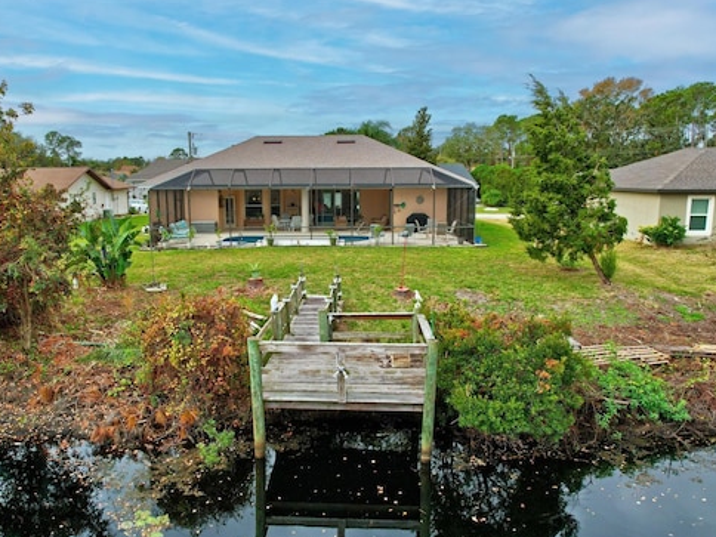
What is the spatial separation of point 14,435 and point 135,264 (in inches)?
438

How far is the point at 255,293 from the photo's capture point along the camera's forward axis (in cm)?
1323

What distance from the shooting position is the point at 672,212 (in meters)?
21.6

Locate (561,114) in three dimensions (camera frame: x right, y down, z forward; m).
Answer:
(4.49, -3.41, 13.45)

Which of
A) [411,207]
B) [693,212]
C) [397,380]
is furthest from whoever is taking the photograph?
[411,207]

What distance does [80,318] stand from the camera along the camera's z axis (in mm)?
11049

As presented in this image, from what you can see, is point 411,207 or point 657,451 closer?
point 657,451

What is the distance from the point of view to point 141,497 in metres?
6.28

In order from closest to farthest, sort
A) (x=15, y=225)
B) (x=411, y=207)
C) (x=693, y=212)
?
1. (x=15, y=225)
2. (x=693, y=212)
3. (x=411, y=207)

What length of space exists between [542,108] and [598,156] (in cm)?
165

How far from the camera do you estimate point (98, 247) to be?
13421 mm

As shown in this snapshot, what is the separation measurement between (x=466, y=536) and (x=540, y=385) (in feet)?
6.58

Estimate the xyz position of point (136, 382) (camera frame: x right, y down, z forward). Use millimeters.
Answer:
(-3237, 1665, 8372)

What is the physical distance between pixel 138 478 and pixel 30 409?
261 centimetres

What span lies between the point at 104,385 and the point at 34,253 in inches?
94.5

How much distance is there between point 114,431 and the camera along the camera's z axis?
746 cm

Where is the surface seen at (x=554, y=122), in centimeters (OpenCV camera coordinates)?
(436, -327, 1356)

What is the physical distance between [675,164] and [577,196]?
43.2 feet

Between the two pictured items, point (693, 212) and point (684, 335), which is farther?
point (693, 212)

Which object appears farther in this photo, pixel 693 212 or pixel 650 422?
pixel 693 212

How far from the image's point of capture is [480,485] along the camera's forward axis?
22.3 feet

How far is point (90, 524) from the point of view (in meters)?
5.83

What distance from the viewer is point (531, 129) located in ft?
44.8
